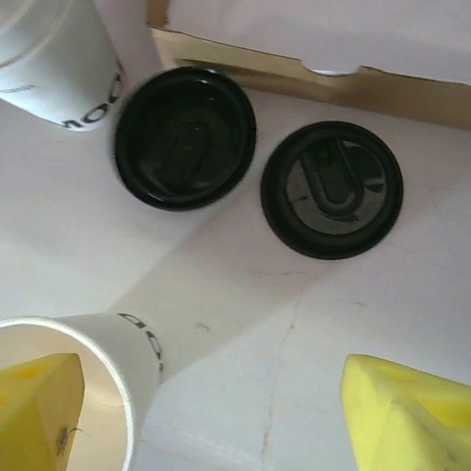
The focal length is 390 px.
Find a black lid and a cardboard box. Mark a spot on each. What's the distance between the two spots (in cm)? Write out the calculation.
Black lid: pixel (333, 190), depth ~ 22.0 cm
Cardboard box: pixel (455, 105), depth ~ 21.5 cm
Gap in the image plane ~ 8.3 cm
Depth gap = 22.0 - 21.5 = 0.5 cm
Distance = sqrt(gap in the image plane**2 + depth gap**2) = sqrt(8.3**2 + 0.5**2) = 8.3 cm
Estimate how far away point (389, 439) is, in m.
0.071
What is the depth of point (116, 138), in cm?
25.1
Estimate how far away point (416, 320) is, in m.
0.242
